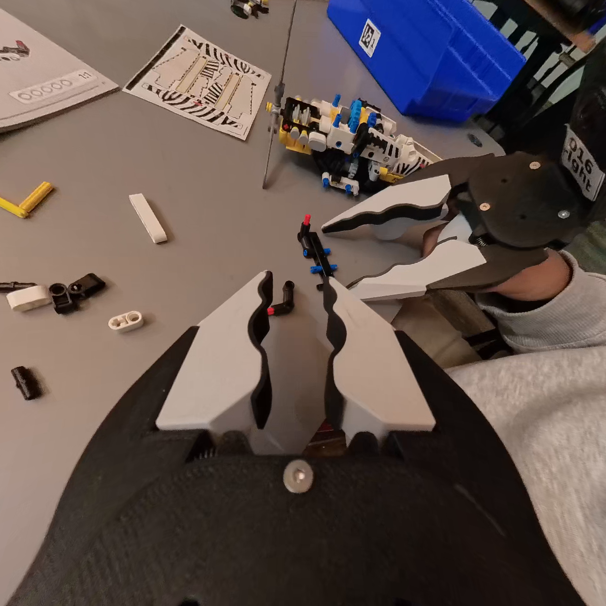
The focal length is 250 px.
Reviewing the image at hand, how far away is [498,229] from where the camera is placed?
0.167 metres

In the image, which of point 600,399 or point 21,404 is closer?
point 21,404

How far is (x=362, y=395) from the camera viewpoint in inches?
2.77

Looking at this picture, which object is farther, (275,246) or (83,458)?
(275,246)

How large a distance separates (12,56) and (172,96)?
0.106 meters

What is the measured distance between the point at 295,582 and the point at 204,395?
44 millimetres

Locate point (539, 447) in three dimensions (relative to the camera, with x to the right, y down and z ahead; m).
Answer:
(0.143, 0.088, 0.154)

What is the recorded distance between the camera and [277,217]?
219mm

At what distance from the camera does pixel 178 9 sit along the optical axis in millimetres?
295

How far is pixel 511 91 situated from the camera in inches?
56.33

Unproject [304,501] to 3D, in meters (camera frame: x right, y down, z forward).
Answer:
(0.000, 0.036, 0.047)

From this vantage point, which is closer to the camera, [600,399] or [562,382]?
[600,399]

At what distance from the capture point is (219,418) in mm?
64

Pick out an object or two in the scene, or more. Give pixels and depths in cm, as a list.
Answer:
- instruction booklet (49, 85): 18.9 cm
- blue bin (426, 65): 34.3 cm

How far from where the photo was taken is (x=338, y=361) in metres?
0.081

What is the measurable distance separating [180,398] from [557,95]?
362.9 centimetres

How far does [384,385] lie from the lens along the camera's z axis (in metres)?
0.073

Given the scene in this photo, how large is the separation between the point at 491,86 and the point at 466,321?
38.74 inches
